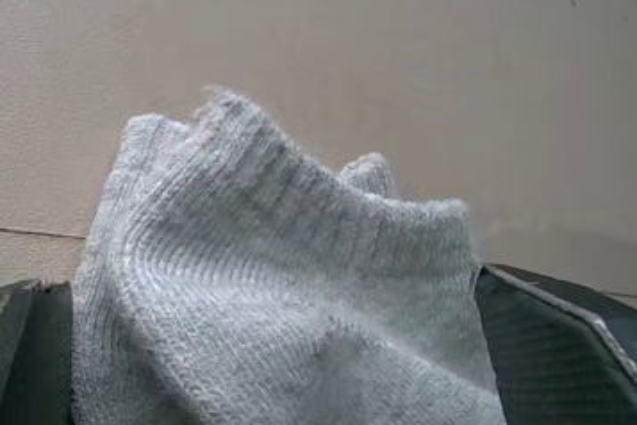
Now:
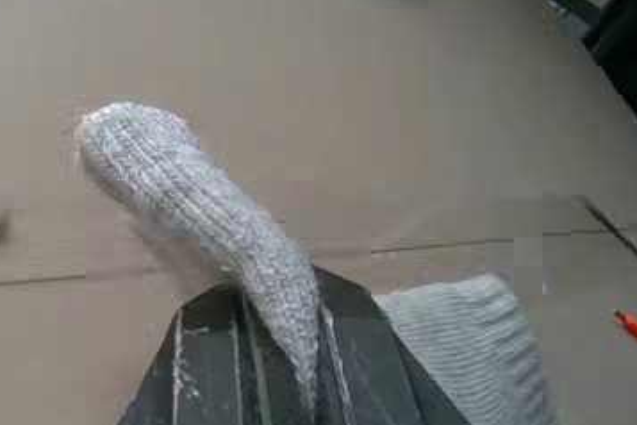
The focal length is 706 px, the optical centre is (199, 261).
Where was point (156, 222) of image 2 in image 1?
moved
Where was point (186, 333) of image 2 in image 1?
on the gripper
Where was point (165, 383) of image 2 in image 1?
on the gripper
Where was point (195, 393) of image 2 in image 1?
on the gripper
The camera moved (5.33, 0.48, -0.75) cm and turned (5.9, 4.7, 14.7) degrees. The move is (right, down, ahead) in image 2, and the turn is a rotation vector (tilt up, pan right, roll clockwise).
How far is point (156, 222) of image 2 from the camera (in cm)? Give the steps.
In image 1: it moved, so can't triangulate
Depth by eye: about 8.5 cm
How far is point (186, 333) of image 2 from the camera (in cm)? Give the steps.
In image 1: it moves with the camera, so can't triangulate
Depth by eye: about 7.4 cm
